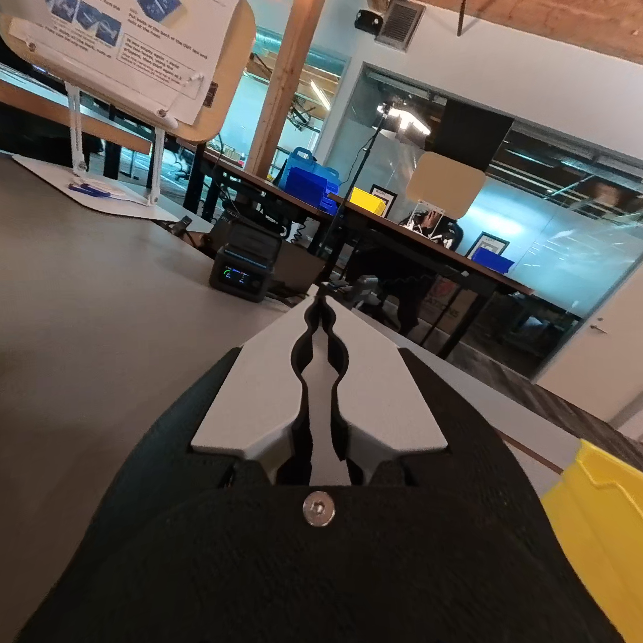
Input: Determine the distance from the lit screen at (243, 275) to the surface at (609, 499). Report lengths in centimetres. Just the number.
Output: 36
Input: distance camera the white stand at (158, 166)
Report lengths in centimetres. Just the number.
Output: 50
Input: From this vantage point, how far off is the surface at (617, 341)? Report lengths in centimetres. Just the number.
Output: 302
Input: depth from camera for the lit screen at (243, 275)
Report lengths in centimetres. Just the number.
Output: 36
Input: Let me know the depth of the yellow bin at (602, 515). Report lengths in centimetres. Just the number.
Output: 13
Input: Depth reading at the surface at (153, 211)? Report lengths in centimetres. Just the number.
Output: 53
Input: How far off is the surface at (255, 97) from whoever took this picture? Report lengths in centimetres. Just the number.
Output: 389
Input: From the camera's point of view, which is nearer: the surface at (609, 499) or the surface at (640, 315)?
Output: surface at (609, 499)
